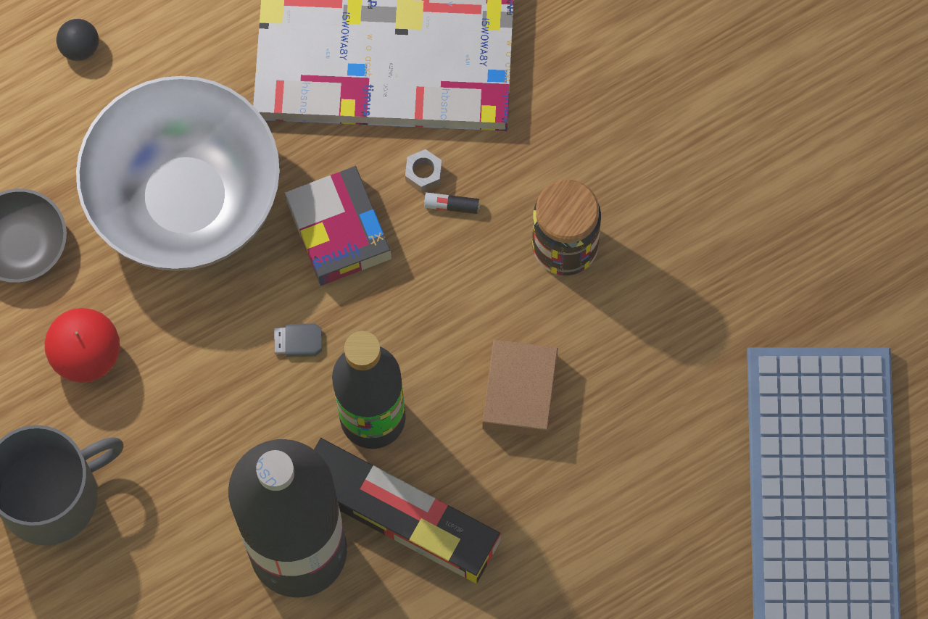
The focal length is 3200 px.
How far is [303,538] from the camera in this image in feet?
8.69

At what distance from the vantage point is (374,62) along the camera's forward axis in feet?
9.80

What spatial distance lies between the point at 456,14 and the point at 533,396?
1.242ft

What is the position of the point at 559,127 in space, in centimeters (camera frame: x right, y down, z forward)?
(8.9, -17.0, 299.1)

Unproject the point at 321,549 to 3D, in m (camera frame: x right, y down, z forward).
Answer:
(-0.121, 0.205, 2.726)

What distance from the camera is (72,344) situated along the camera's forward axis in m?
2.87

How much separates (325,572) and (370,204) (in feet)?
1.17

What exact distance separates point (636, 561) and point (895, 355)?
0.31 meters

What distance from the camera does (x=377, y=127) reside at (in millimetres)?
2993

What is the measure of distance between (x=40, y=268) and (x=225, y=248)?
17.4 cm

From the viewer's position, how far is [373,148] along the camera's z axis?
298.7 centimetres

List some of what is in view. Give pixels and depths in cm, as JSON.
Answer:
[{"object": "bottle", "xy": [368, 392], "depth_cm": 275.1}, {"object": "ball", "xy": [77, 40], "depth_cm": 298.0}]

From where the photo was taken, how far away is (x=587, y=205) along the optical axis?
2853 mm

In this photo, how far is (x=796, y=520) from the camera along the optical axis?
2.87 metres

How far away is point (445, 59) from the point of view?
298.7 centimetres
